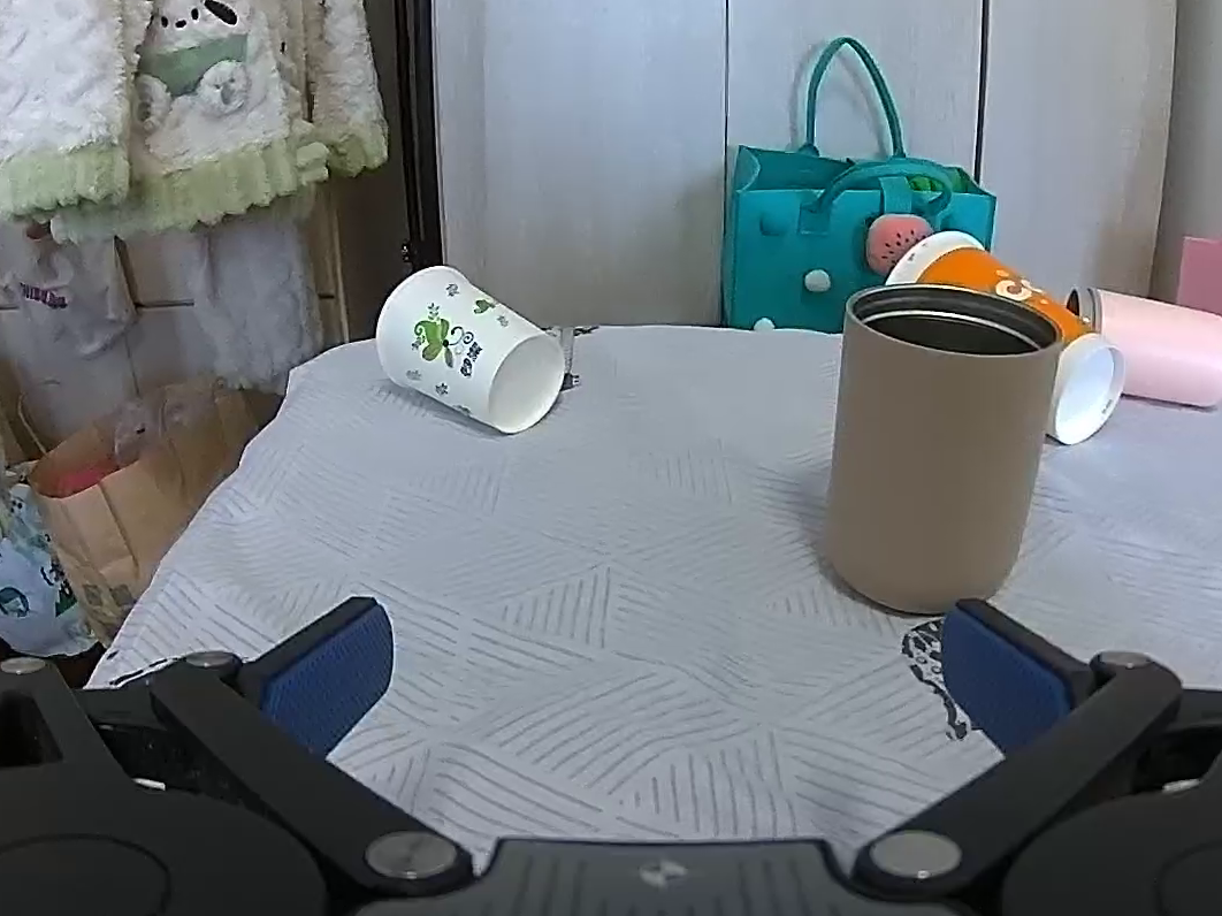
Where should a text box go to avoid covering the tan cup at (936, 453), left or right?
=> Left
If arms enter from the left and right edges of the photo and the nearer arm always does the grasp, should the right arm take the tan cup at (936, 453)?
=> Yes
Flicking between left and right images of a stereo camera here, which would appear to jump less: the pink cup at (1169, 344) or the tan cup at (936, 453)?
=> The pink cup
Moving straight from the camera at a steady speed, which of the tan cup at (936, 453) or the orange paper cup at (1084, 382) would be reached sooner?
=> The tan cup
